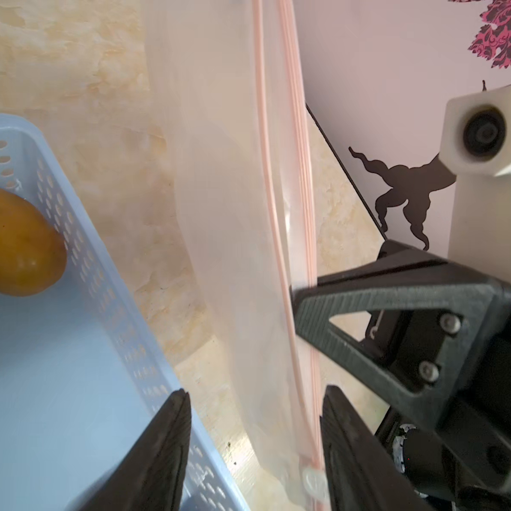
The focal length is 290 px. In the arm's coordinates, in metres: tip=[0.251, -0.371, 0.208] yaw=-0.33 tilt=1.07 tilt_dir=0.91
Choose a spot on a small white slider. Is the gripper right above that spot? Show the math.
Small white slider: at (311, 480)
Spot straight below the gripper: (134, 411)
Gap right in the image: about 0.051 m
Gap up in the image: about -0.027 m
Image right, in the arm's axes = (cos(yaw), sin(yaw)) = (cos(-0.33), sin(-0.33)) = (0.946, -0.324)
Image up, in the arm's axes = (-sin(yaw), cos(yaw)) = (0.324, 0.946)
Move = gap right * image right + gap up * image up = 0.051 * (0.946, -0.324) + (-0.027) * (0.324, 0.946) = (0.039, -0.042) m
New position = tip + move = (0.251, -0.371) + (0.039, -0.042) = (0.290, -0.413) m
Length of the move = sqrt(0.039^2 + (-0.042)^2) = 0.057 m
Lined up (within 0.02 m)? 0.057 >= 0.02, so no
